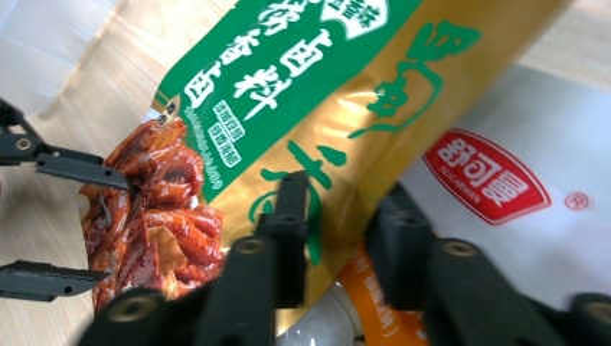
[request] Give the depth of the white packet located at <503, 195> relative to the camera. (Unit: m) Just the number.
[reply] 0.095
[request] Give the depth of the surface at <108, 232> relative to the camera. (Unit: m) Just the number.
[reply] 0.171
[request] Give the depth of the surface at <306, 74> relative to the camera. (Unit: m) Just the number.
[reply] 0.132
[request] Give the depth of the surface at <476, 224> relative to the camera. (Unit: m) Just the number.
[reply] 0.095
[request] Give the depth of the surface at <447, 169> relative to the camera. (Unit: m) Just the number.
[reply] 0.109
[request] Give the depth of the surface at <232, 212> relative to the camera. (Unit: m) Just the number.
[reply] 0.122
